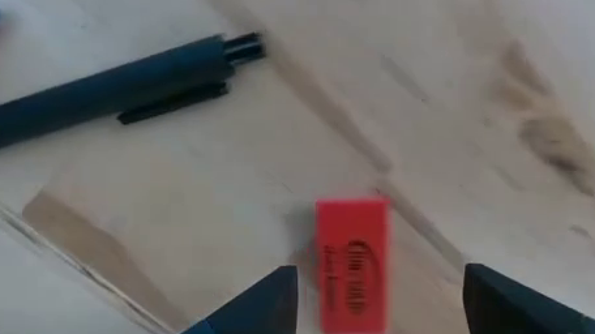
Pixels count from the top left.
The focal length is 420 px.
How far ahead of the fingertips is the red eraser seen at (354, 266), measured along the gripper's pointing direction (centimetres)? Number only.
1.4
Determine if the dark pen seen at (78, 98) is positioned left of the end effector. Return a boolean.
True
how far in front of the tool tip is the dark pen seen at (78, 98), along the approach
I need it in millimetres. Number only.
14
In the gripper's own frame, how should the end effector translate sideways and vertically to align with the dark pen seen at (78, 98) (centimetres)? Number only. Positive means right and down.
[-7.9, -4.5]
